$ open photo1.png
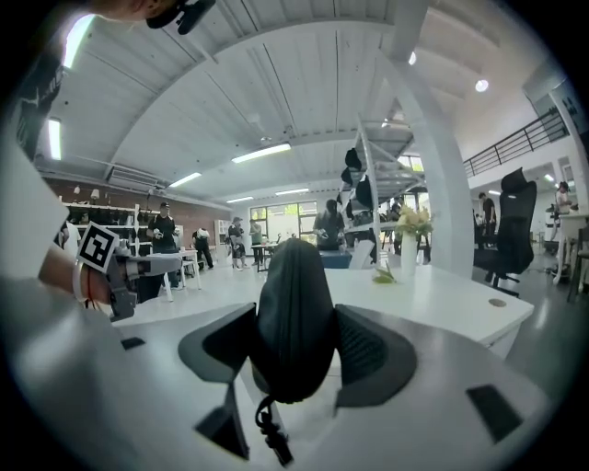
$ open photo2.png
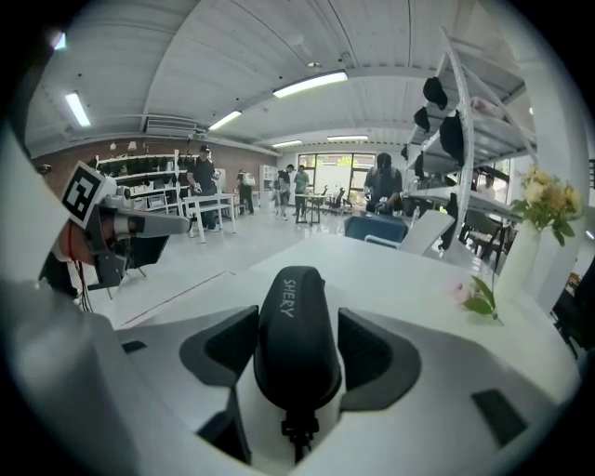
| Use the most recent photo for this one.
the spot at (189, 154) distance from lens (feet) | 10 |
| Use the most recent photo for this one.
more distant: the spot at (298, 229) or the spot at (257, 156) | spot at (257, 156) |
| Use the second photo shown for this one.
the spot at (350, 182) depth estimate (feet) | 16 |
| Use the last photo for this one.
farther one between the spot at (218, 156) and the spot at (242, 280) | spot at (218, 156) |
